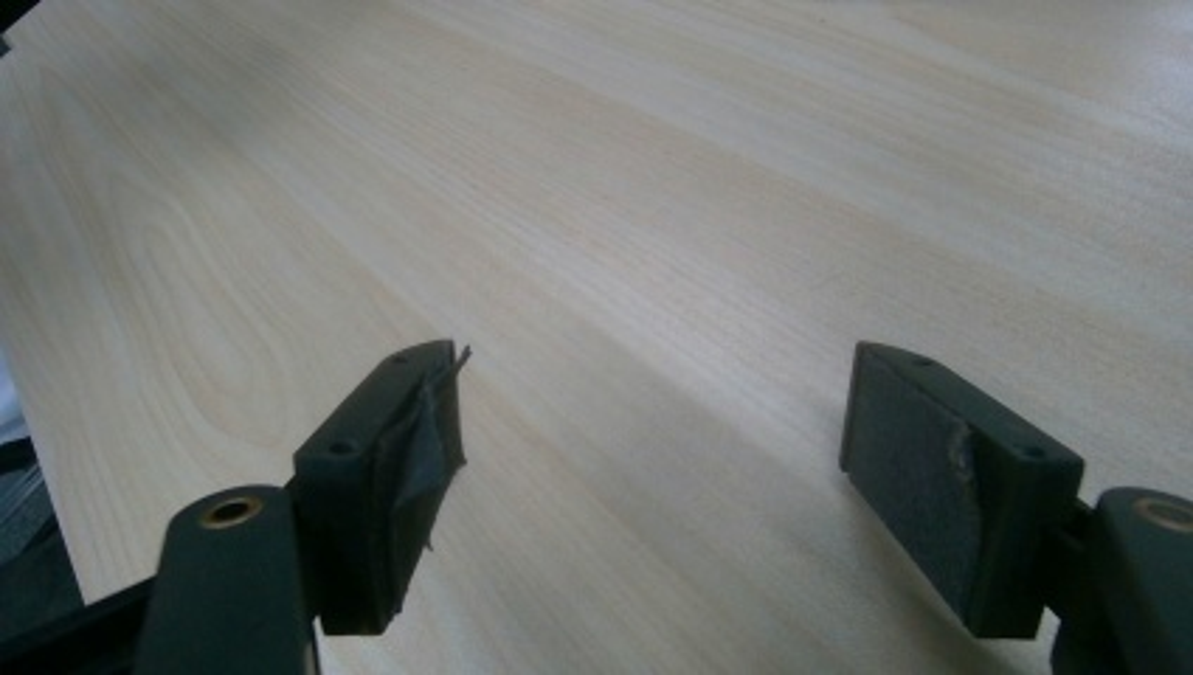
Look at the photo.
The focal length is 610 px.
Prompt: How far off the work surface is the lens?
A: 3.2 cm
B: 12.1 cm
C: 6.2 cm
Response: B

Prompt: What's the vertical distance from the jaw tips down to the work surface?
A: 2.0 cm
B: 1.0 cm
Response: A

